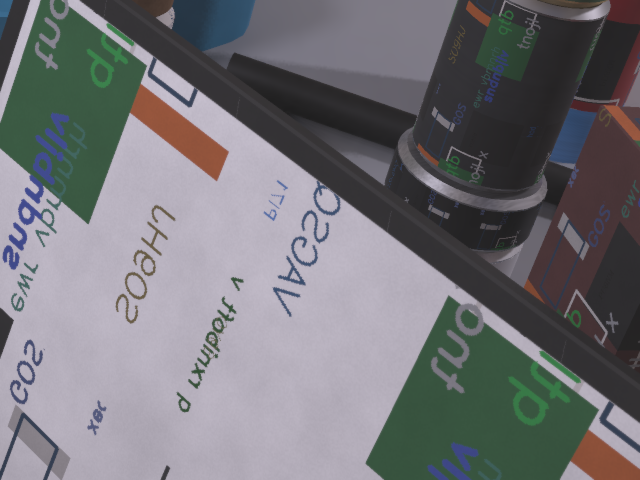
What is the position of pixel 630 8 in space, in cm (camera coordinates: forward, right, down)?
(94.4, 19.2, -14.3)

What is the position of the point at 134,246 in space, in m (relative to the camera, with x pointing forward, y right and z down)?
(0.540, -0.066, 0.002)

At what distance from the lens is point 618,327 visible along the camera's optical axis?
606mm

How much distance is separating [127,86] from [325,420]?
0.14 meters

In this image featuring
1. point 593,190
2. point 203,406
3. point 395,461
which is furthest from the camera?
point 593,190

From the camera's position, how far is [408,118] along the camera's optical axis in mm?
945

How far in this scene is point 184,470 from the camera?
537 millimetres

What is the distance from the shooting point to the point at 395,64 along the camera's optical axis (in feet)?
3.48

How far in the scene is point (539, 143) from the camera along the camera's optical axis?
78.9 cm

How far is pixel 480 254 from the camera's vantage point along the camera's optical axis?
81.9cm

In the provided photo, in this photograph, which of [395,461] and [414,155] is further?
[414,155]

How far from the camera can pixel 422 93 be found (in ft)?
3.39

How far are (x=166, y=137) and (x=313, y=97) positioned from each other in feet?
1.40

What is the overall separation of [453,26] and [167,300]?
0.997ft

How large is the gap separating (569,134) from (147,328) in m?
0.51

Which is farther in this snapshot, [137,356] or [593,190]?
[593,190]

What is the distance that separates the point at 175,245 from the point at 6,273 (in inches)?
3.58

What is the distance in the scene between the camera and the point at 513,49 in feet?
2.47

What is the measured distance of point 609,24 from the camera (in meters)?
0.95

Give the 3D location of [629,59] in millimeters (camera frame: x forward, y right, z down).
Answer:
(971, 197, -115)

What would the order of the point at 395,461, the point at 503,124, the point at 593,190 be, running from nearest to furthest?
the point at 395,461 → the point at 593,190 → the point at 503,124

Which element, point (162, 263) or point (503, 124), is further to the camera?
point (503, 124)

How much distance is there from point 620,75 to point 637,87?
0.17 meters
